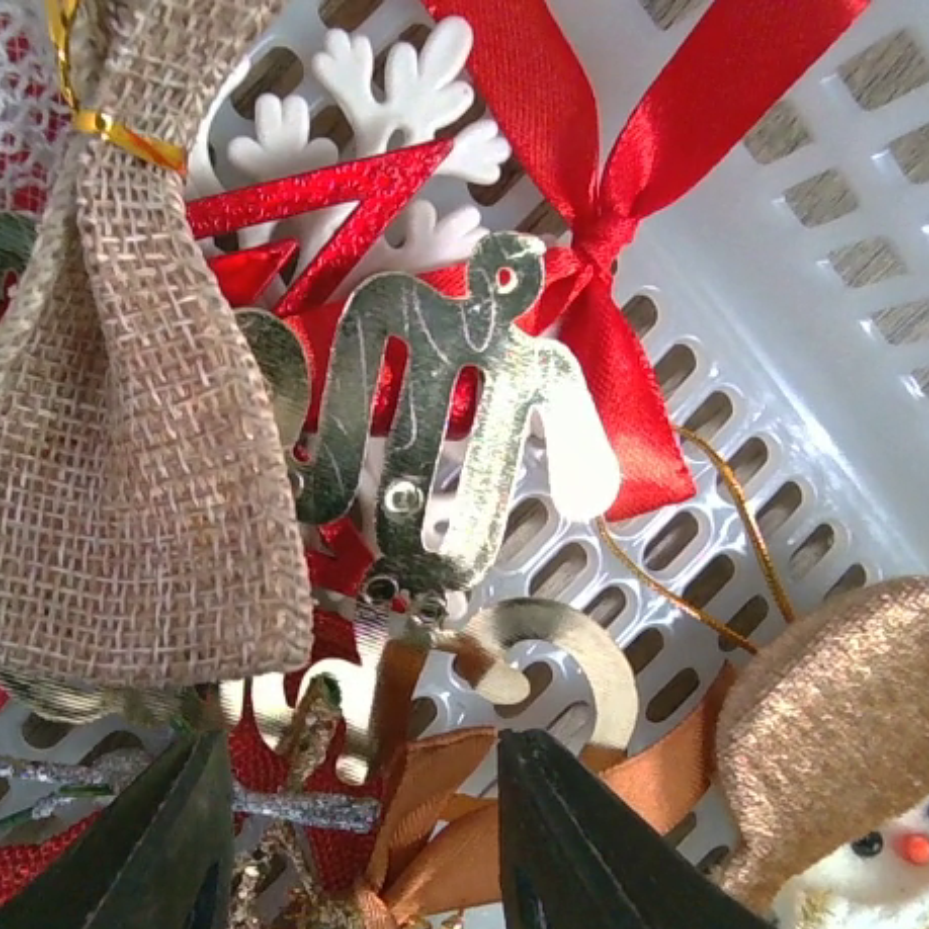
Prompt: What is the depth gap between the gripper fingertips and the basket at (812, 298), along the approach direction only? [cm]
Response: 4 centimetres or so.

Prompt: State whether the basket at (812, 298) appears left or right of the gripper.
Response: Right, no doubt.

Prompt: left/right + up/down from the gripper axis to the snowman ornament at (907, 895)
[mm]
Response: It's 81 millimetres right and 32 millimetres down in the gripper's frame.

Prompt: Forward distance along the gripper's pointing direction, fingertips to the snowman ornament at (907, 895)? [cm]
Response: 1 centimetre more.

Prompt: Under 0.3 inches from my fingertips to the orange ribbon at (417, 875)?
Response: No.

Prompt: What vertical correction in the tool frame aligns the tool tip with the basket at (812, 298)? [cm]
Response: The up/down move of the end effector in its own frame that lines it up with the basket at (812, 298) is 5 centimetres up.

